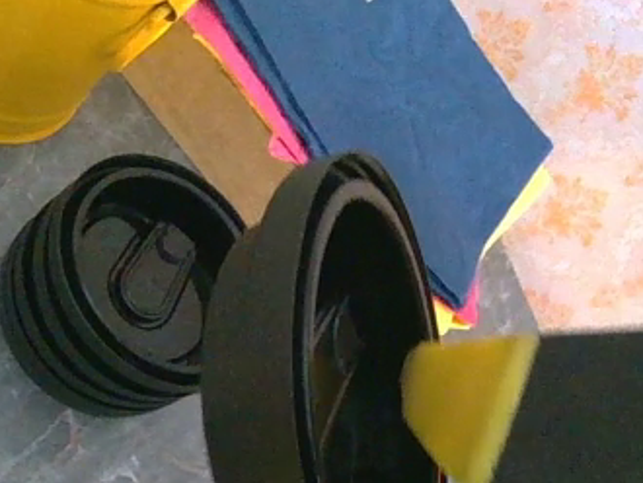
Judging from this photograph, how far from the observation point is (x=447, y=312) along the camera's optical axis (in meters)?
0.37

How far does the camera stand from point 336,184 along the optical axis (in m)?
0.14

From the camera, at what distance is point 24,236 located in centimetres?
27.5

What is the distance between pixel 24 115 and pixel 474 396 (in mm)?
238

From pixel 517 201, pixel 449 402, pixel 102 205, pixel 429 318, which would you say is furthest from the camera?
pixel 517 201

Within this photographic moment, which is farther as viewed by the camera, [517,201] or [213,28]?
[517,201]

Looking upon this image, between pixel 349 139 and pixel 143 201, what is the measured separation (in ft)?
0.40

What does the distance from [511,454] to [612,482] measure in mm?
19

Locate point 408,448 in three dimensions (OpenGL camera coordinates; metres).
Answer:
(0.020, -0.047, -0.170)

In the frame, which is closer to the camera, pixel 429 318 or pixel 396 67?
pixel 429 318

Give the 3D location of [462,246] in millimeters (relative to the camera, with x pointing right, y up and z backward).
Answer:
(74, -3, -406)

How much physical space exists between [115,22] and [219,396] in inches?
7.65

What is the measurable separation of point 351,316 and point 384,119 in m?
0.25

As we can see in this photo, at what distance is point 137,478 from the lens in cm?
30.5

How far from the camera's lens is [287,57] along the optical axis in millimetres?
361

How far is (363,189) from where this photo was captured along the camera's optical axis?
0.477 feet

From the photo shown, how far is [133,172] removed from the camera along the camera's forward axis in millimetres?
282

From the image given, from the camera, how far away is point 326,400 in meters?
0.16

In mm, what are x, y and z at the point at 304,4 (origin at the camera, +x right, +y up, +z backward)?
(-8, 113, -383)

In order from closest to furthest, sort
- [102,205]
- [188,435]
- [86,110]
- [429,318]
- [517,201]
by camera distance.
[429,318], [102,205], [188,435], [86,110], [517,201]

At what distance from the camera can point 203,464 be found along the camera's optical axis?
0.33m

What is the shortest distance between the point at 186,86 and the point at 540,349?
0.26m

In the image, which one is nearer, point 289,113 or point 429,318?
point 429,318
